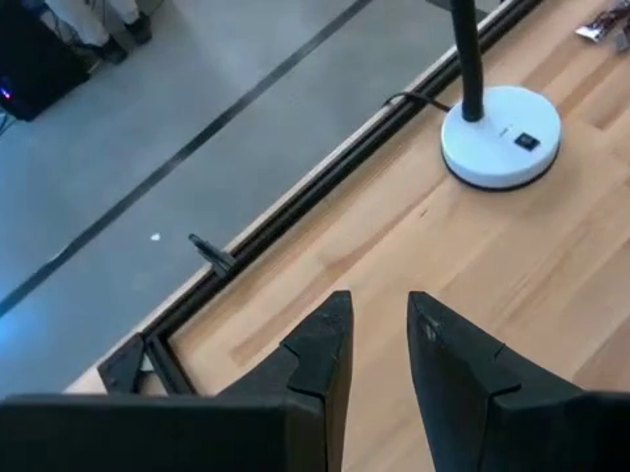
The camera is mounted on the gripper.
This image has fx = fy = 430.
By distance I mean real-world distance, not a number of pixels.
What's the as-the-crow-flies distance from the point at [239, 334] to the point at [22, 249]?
2.07 m

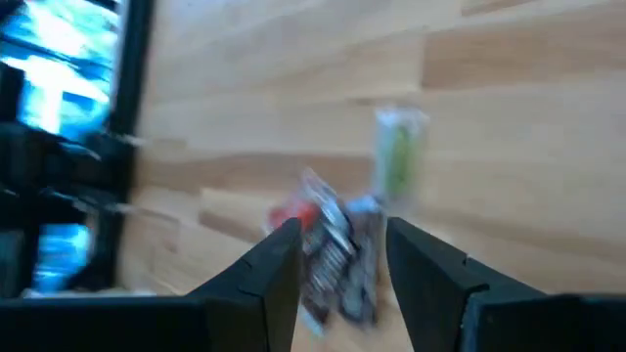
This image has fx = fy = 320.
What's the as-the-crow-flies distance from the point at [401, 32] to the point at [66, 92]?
3.22 m

